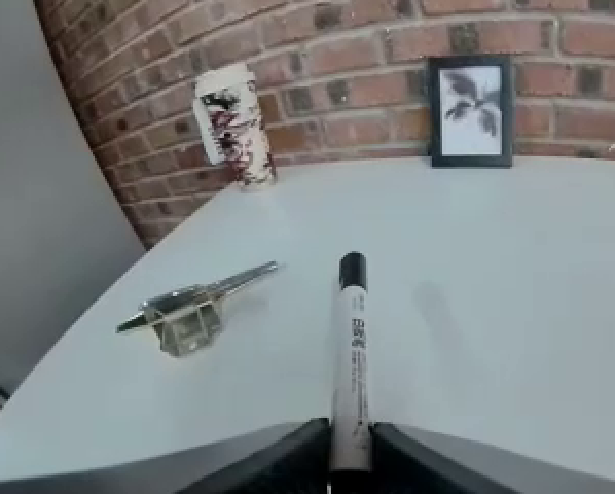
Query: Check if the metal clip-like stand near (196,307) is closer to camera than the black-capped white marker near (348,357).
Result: No
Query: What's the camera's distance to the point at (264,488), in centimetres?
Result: It's roughly 6.9 cm from the lens.
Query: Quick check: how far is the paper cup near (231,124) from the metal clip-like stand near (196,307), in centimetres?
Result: I get 28.7 cm.
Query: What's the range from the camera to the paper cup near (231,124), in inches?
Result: The paper cup near (231,124) sits about 16.9 in away.
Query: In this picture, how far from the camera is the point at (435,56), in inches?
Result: The depth is 14.3 in.
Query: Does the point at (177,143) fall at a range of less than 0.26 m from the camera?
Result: No
